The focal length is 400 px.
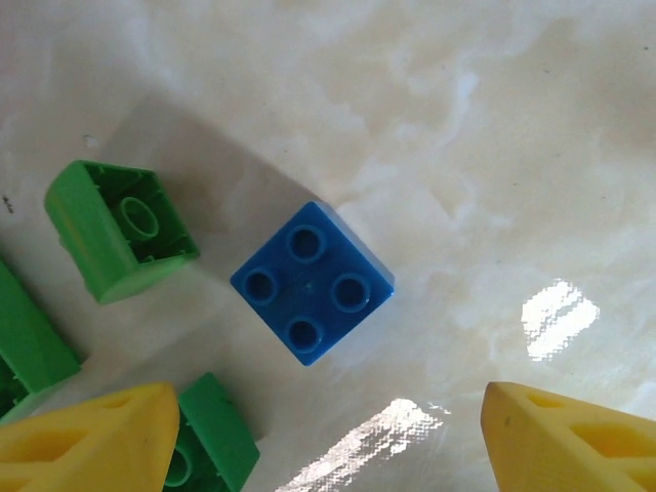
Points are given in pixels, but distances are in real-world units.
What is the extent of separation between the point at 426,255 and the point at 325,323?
3.7 centimetres

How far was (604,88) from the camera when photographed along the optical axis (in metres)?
0.105

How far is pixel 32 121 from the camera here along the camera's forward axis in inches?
5.33

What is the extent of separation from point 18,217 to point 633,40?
0.195m

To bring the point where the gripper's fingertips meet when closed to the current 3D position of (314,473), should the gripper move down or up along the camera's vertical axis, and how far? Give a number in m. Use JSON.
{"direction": "down", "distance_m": 0.037}

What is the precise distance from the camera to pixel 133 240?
11.0cm

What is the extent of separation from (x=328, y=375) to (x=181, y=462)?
0.160 feet

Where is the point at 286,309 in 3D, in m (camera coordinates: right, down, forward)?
(-0.011, 0.015, 0.103)

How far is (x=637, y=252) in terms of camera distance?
10.7 centimetres

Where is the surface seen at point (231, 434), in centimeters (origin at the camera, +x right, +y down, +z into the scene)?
(-2.9, 5.5, 12.0)

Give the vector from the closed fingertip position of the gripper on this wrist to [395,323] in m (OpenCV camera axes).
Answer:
(0.019, -0.014, 0.027)

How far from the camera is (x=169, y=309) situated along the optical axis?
13.3 centimetres

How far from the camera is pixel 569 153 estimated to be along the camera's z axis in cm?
10.7

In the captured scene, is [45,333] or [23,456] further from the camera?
[45,333]

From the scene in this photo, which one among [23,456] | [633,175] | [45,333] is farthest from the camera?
[45,333]

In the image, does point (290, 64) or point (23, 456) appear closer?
point (23, 456)

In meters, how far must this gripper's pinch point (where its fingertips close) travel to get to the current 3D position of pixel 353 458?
0.046

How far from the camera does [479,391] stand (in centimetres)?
11.8

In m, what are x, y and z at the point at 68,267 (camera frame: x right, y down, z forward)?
(-0.090, 0.006, 0.139)

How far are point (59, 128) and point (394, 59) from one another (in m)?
0.111

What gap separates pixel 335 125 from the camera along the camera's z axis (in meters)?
0.118

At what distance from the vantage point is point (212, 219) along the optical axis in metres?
0.127

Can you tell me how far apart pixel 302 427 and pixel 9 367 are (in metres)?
0.091

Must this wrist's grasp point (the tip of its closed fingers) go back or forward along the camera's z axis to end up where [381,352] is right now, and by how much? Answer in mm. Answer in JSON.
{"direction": "forward", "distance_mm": 28}

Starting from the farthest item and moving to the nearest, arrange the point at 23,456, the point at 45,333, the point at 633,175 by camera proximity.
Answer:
the point at 45,333 > the point at 633,175 > the point at 23,456

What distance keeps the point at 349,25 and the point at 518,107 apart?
5.3 cm
